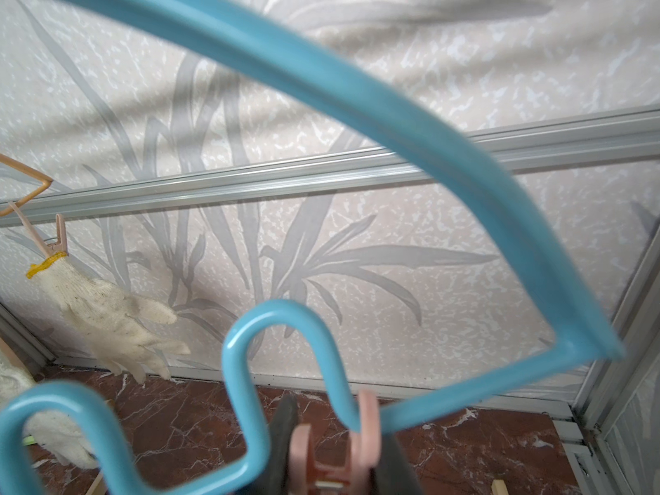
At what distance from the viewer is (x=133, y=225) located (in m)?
0.444

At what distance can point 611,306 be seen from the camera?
0.347m

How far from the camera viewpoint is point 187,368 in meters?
0.623

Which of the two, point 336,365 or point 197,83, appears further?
point 197,83

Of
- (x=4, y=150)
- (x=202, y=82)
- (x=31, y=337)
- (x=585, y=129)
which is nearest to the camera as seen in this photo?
(x=585, y=129)

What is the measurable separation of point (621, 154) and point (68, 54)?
1.880ft

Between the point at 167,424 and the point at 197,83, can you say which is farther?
the point at 167,424

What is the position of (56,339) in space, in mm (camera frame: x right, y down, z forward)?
(-696, 218, 696)

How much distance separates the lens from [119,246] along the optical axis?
47.6 cm

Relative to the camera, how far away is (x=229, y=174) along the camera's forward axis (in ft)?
1.111

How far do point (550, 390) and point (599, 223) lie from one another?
0.278 metres

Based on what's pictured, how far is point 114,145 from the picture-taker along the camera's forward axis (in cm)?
37.1

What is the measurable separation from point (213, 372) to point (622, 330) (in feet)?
2.233

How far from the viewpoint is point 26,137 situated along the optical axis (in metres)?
0.391

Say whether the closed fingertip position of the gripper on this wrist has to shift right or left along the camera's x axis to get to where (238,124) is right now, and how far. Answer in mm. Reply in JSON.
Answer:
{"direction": "left", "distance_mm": 107}

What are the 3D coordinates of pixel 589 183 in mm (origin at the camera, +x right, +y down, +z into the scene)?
(259, -59, 282)

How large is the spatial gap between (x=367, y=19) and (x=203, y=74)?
180mm

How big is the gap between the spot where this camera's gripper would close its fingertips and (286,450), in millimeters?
25

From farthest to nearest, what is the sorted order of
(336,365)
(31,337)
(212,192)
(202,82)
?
(31,337)
(212,192)
(202,82)
(336,365)

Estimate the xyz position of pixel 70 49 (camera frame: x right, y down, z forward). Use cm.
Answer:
(-29.7, -21.2, 31.5)

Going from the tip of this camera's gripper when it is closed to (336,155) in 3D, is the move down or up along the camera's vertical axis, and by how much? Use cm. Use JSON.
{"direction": "up", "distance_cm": 14.5}

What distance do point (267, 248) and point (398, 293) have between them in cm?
20.4

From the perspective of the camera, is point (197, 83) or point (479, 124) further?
point (197, 83)

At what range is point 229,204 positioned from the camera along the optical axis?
0.387m

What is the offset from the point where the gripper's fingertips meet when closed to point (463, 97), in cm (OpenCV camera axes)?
(12.8, -18.3, 17.2)

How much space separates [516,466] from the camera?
378mm

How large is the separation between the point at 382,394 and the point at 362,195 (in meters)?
0.350
